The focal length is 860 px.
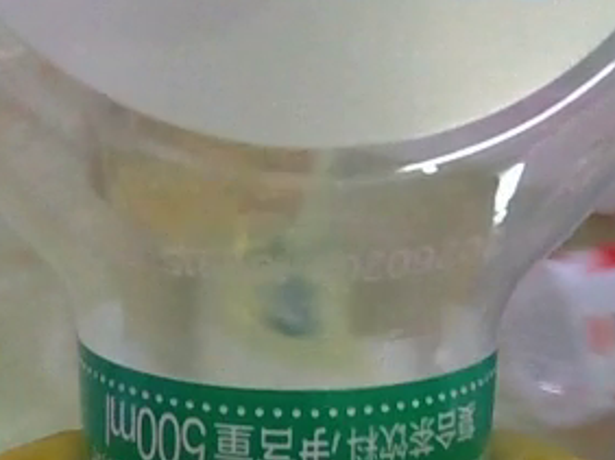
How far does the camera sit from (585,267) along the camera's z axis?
1.068 ft

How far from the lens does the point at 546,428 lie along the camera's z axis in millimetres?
355

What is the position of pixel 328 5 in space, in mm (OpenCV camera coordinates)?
(1, -13, 51)

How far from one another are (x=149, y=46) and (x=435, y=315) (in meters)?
0.027

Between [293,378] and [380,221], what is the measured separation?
0.043 feet

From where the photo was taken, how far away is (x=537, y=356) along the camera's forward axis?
330 millimetres

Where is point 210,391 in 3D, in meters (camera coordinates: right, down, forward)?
(-0.007, 0.011, 0.061)

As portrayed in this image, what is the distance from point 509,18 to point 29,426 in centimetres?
29.8

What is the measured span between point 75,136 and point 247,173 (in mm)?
11

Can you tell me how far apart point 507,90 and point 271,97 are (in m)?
0.015

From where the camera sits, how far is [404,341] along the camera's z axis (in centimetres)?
6.2

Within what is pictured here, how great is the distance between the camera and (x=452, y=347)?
0.212 feet

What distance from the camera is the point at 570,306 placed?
1.042 feet

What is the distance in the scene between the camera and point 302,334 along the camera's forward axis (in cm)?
5.9

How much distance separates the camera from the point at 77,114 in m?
0.053

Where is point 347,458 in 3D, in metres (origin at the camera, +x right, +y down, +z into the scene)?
(0.003, 0.016, 0.063)

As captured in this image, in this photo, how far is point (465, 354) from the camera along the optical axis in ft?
0.216
